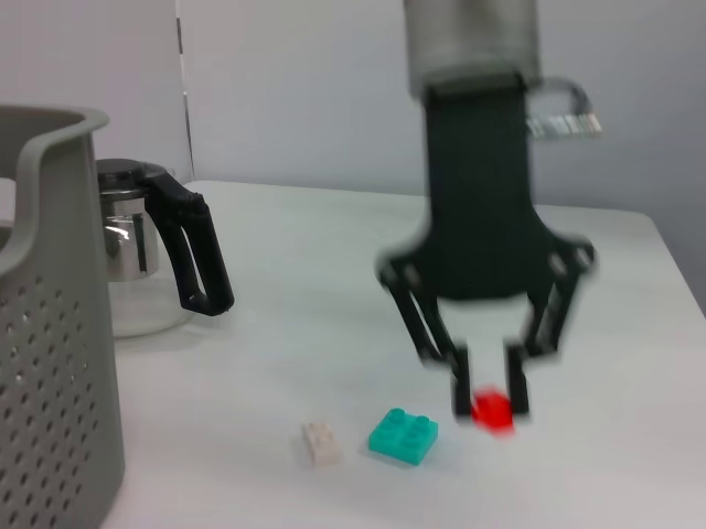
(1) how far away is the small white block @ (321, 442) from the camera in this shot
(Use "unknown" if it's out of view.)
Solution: 0.377 metres
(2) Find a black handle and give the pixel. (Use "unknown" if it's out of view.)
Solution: (202, 245)
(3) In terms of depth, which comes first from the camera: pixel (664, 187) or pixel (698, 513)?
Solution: pixel (698, 513)
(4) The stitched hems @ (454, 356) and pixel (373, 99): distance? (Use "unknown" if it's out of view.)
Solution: unknown
